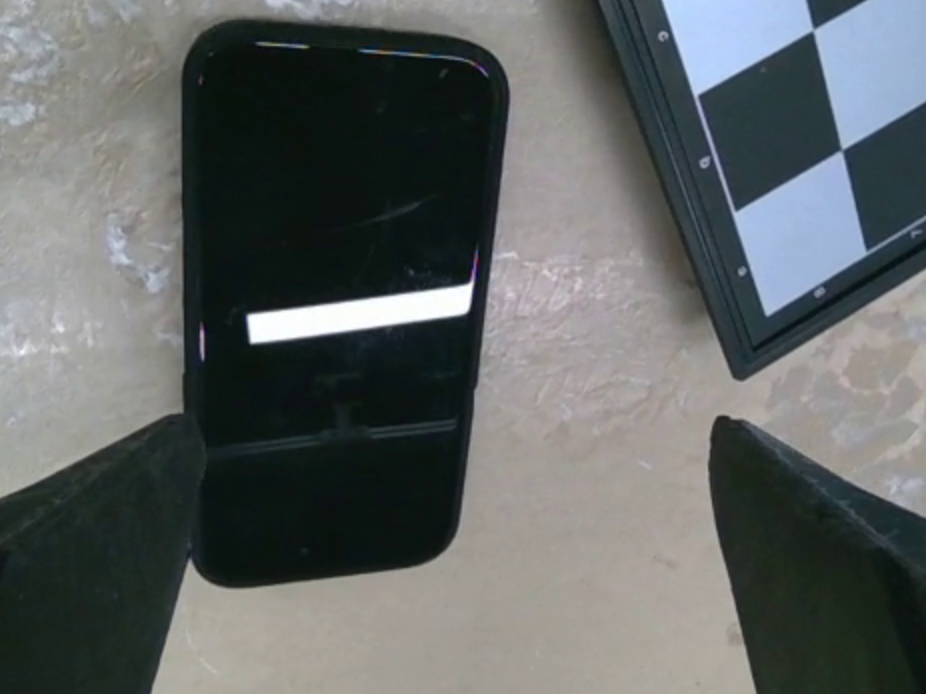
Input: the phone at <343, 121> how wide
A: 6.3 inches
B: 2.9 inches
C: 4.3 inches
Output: B: 2.9 inches
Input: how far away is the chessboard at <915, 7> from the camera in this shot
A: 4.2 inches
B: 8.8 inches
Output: B: 8.8 inches
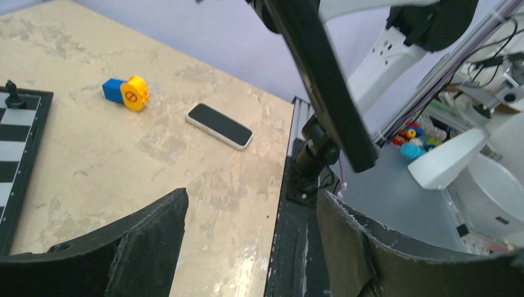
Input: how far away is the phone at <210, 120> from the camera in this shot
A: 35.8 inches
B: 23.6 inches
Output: B: 23.6 inches
